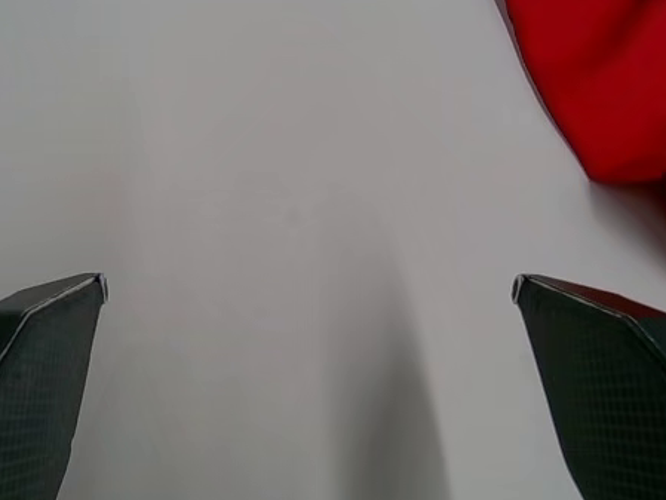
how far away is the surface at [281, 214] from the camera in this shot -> Approximately 13.8 centimetres.
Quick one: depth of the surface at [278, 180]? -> Approximately 14.3 centimetres.
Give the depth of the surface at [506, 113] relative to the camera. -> Approximately 19.8 centimetres.
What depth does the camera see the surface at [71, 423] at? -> Approximately 8.2 centimetres.
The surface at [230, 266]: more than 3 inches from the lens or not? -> Yes.
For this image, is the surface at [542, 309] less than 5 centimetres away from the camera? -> No.
